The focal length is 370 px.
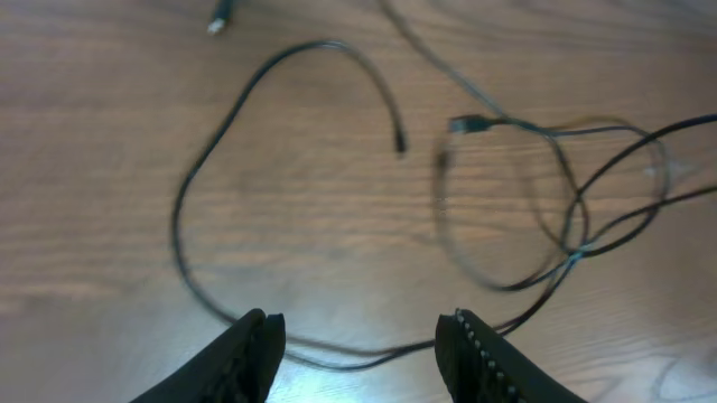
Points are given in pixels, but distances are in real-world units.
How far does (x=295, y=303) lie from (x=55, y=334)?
173mm

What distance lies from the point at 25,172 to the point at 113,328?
0.130 metres

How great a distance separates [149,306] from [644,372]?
20.56 inches

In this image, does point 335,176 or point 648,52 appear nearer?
point 335,176

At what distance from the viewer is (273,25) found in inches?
12.51

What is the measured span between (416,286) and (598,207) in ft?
0.784

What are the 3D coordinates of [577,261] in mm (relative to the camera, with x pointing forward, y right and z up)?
(397, 237, -65)

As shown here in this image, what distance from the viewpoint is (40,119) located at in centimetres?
26.6

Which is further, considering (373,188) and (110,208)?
(373,188)

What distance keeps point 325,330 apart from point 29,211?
0.241 metres

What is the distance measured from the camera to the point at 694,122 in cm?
46.1

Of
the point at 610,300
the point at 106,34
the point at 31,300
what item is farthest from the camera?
the point at 610,300

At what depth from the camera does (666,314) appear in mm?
429

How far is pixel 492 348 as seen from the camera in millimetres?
73

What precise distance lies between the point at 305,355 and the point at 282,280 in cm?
6.7

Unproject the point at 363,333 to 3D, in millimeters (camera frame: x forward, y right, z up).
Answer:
(326, 2, -117)

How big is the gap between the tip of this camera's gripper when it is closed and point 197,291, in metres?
0.237

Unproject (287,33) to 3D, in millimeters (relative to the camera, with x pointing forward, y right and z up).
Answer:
(321, -66, 150)

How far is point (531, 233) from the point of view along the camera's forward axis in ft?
1.252

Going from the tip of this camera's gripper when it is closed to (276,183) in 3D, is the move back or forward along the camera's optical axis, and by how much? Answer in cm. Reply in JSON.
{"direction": "forward", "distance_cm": 21.6}

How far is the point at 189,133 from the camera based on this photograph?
0.294 m

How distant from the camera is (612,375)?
402 mm

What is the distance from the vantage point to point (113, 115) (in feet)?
0.916

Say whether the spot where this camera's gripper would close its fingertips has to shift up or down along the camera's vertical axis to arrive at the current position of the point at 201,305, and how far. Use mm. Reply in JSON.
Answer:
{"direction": "down", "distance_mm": 49}

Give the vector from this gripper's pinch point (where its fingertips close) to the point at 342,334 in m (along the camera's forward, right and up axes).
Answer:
(0.225, -0.016, -0.083)

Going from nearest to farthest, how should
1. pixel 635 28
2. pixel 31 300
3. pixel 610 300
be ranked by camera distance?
1. pixel 31 300
2. pixel 610 300
3. pixel 635 28
